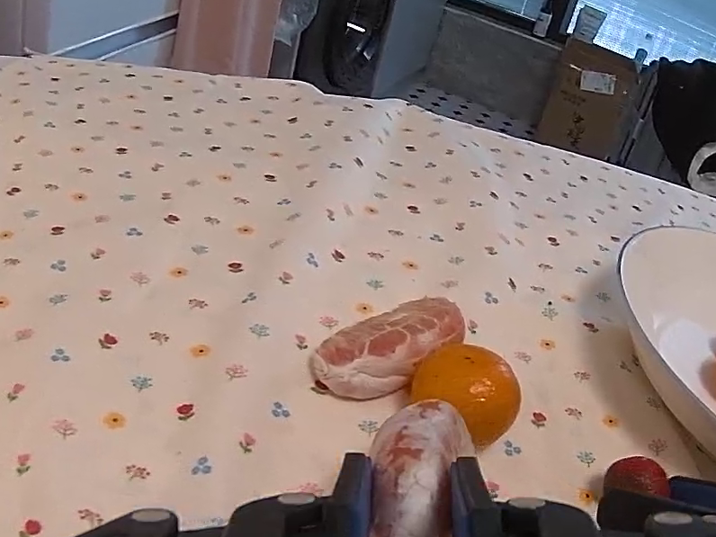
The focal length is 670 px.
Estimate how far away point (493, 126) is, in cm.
256.3
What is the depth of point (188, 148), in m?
0.365
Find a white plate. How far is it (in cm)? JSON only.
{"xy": [688, 282], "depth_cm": 35.5}
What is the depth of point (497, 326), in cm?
30.6
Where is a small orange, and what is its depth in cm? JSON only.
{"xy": [463, 376], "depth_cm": 23.2}
